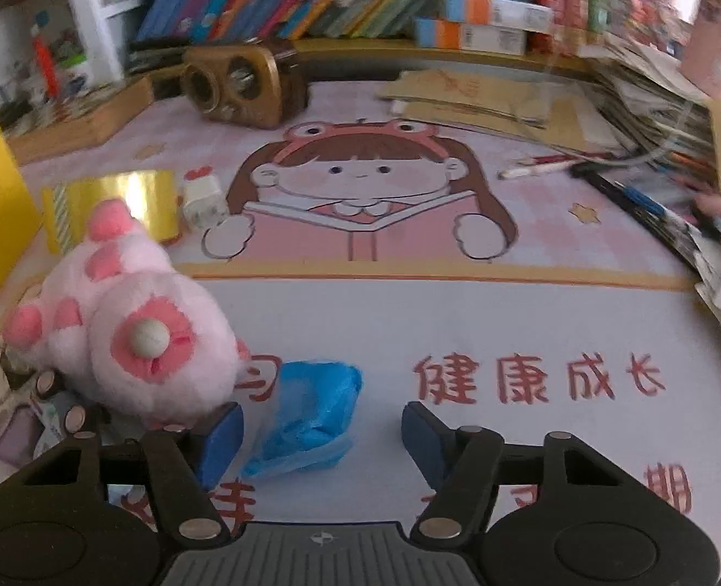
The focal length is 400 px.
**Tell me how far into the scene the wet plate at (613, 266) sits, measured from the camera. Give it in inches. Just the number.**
no wet plate in this image

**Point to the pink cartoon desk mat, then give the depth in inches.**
(543, 381), 6.9 in

